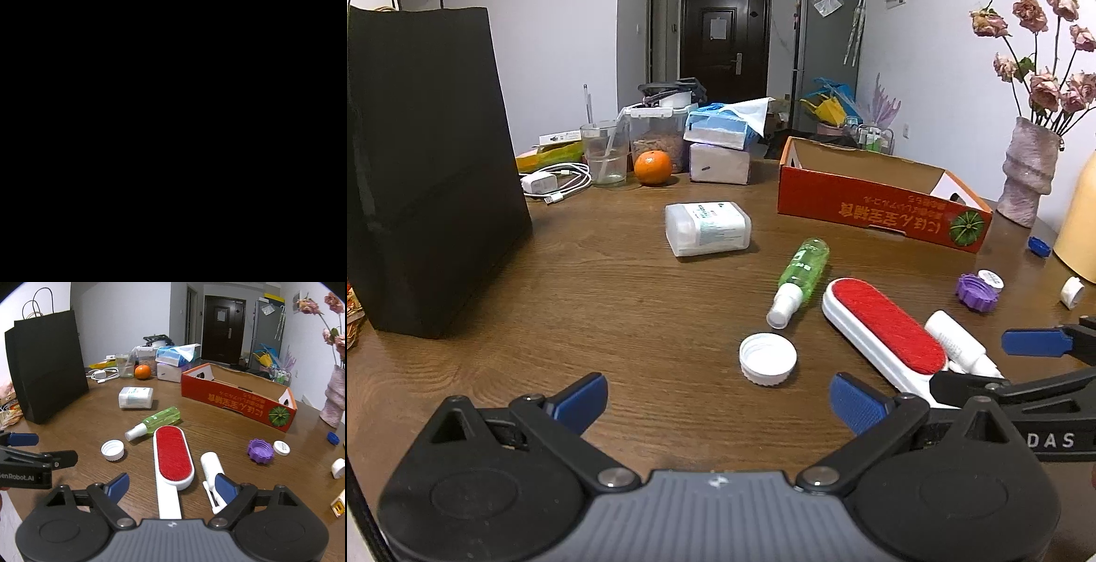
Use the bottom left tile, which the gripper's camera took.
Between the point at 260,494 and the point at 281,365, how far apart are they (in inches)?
109.53

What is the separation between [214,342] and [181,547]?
5007 millimetres

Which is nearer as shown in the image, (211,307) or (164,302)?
(164,302)

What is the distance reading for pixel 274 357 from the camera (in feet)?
5.907

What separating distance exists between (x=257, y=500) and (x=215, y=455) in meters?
0.167

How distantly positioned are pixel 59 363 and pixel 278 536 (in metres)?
0.585

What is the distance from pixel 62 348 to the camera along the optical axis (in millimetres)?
364

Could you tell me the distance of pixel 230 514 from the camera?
6.1cm

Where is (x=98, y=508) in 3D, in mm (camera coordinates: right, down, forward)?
(-36, 34, 65)

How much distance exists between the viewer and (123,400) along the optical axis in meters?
0.382

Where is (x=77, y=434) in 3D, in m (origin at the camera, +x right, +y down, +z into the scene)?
(-0.218, -0.008, 0.321)

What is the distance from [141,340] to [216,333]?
8.202ft

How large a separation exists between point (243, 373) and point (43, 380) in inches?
26.76

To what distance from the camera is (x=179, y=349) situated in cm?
53.3

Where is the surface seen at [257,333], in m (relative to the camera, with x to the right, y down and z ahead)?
(1.503, -1.863, 2.126)

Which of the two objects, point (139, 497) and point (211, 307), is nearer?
point (139, 497)

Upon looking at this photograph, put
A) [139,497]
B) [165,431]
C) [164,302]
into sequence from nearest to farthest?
1. [139,497]
2. [165,431]
3. [164,302]

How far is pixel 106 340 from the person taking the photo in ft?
9.187

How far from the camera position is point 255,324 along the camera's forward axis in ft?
6.661

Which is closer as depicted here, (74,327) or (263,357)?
(74,327)

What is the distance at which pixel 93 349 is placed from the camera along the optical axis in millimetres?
3057

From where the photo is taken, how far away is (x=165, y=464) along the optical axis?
22.8 centimetres

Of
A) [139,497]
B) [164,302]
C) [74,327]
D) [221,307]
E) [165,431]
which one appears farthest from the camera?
[221,307]
